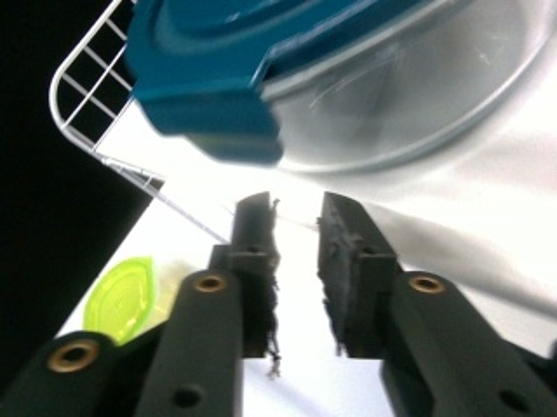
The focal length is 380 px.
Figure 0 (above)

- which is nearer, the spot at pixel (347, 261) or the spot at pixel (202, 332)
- the spot at pixel (202, 332)
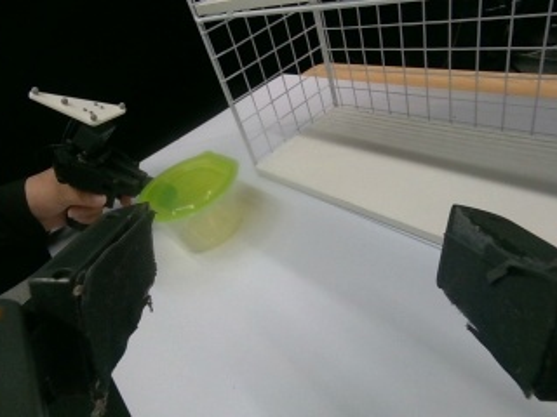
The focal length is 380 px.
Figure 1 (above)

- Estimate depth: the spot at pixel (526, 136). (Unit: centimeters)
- ~36.1 centimetres
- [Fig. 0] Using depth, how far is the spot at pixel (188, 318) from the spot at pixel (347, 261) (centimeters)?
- ~3.7 centimetres
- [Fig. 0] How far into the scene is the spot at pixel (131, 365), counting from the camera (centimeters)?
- ~6.4 centimetres
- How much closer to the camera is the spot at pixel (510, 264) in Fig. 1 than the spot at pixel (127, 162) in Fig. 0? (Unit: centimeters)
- 17.6 centimetres
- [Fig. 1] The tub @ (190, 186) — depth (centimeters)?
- ~38.9 centimetres
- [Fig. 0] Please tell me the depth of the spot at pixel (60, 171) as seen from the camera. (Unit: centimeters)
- ~91.1 centimetres
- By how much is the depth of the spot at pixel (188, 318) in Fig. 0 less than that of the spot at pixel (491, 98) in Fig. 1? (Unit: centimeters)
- 38.4 centimetres
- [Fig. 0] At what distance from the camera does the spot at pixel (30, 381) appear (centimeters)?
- ~5.3 centimetres
